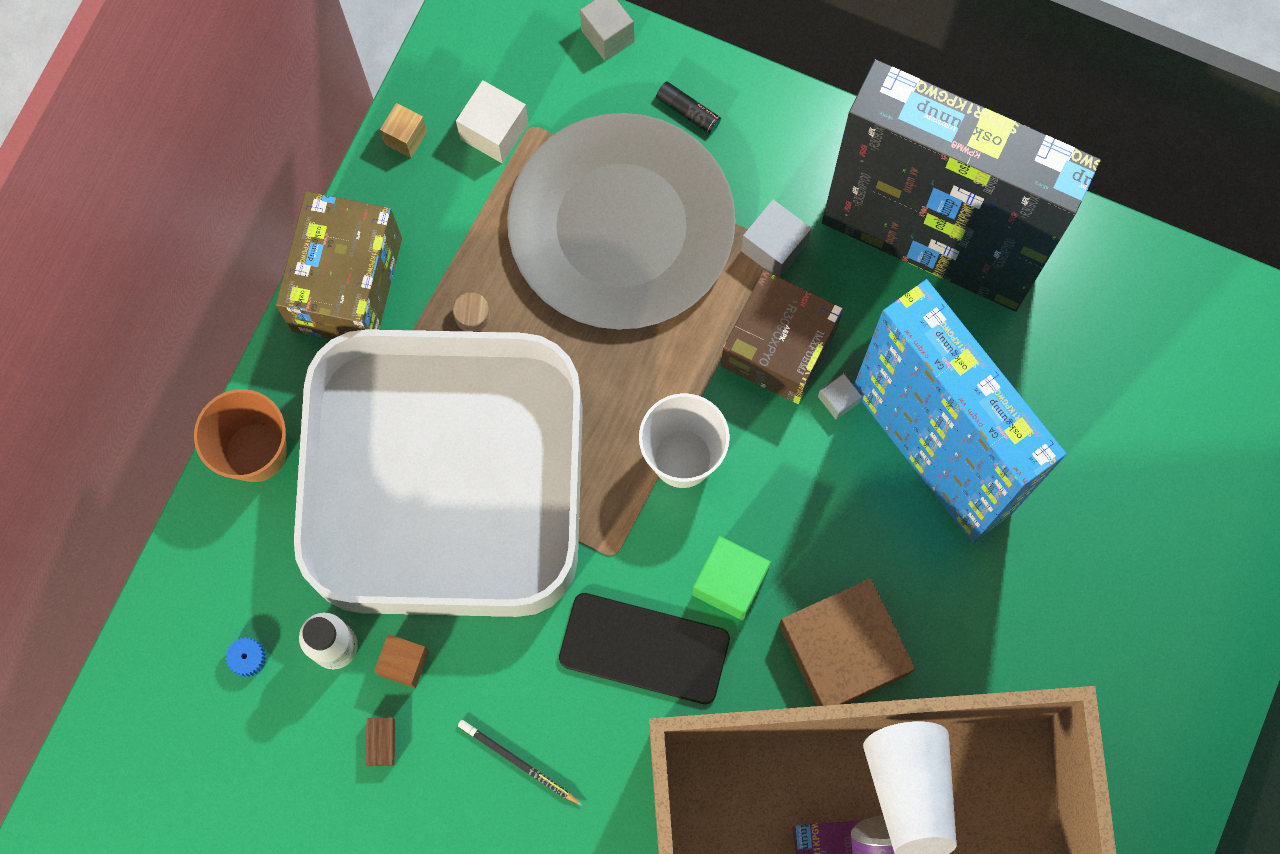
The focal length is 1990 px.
camera-to-box located at <781, 336> distance (centimetres): 196
the plate located at <621, 221> depth estimate (centimetres): 206
spatial distance the plate located at <621, 221> to the cube located at <492, 121> (centimetres): 17
dist the battery located at <688, 107> to the box located at <781, 336> (centimetres): 28
distance from camera to the battery located at <688, 107> (centimetres): 208
